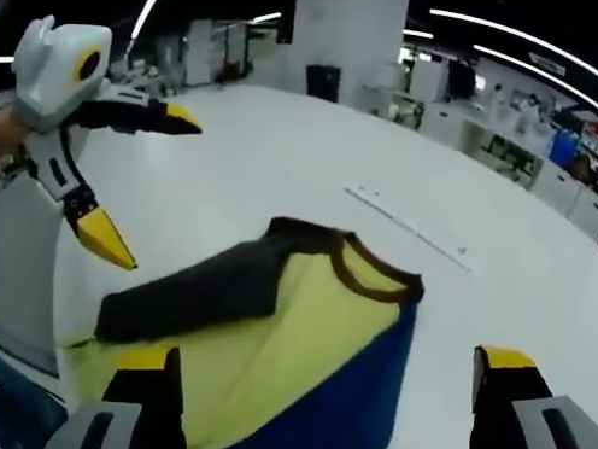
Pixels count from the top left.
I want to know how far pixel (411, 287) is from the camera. ~29.5 centimetres.
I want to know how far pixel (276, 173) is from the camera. ~54.4 centimetres.
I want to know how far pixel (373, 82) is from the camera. ~246.5 centimetres.
